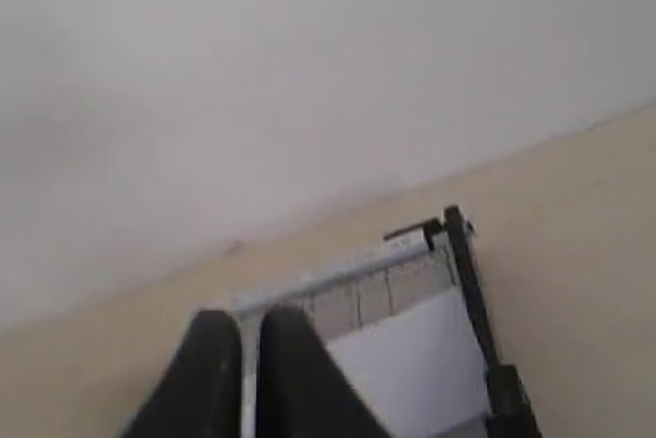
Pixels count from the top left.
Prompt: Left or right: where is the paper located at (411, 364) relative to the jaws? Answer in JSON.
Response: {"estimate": "right"}

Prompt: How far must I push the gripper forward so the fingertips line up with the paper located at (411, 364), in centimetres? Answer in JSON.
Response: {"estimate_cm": 30.7}

